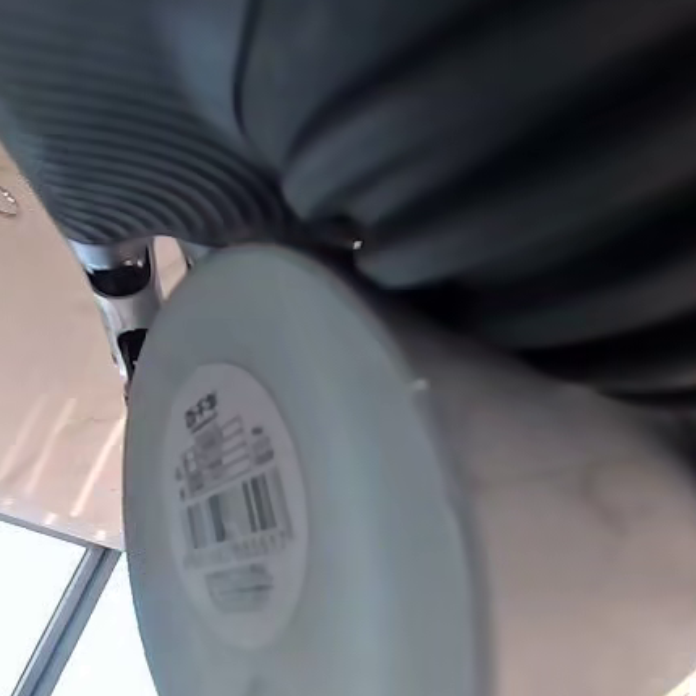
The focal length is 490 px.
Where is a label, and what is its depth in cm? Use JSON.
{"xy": [233, 479], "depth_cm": 8.0}
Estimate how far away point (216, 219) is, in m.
0.081
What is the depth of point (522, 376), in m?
0.061
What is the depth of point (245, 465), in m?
0.078
